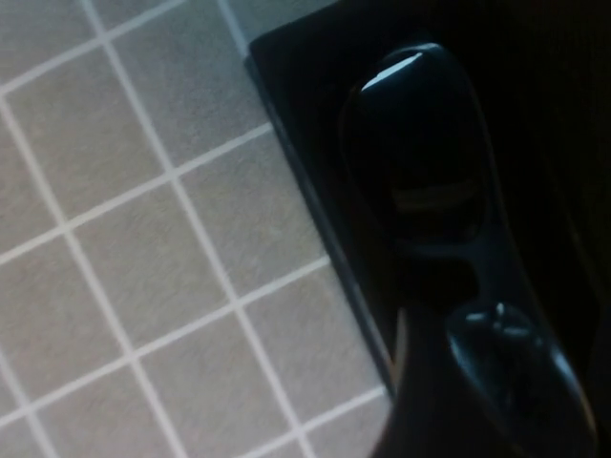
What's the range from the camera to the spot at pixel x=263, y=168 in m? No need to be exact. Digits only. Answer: 0.19
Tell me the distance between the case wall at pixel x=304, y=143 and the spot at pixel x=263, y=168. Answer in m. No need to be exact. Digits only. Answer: 0.02
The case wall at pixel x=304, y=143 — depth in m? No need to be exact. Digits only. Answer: 0.18
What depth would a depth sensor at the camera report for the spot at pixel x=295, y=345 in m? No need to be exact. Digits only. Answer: 0.20
